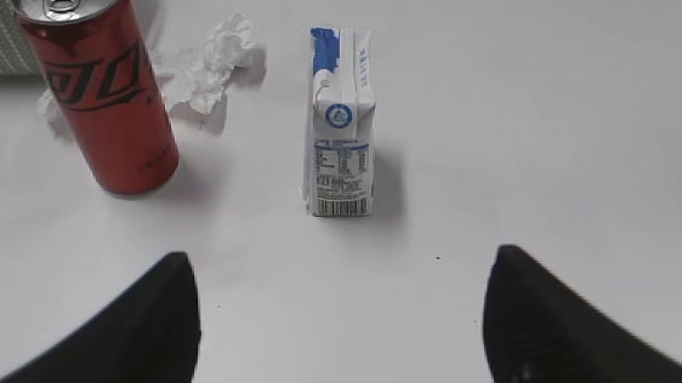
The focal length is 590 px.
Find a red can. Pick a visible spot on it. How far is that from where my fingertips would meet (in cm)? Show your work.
Where the fingertips would meet: pixel (346, 298), depth ~ 12.1 cm
Red can: pixel (75, 17), depth ~ 28.5 cm
Forward = object depth - fingertip depth = 28.5 - 12.1 = 16.4 cm
Right of the fingertips ~ -13.0 cm
Down from the fingertips ~ -10.0 cm
Total distance = sqrt(forward**2 + right**2 + down**2) = sqrt(16.4**2 + (-13.0)**2 + (-10.0)**2) = 23.2 cm
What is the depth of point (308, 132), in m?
0.339
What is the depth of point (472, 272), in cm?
36.5
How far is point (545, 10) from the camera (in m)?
0.538
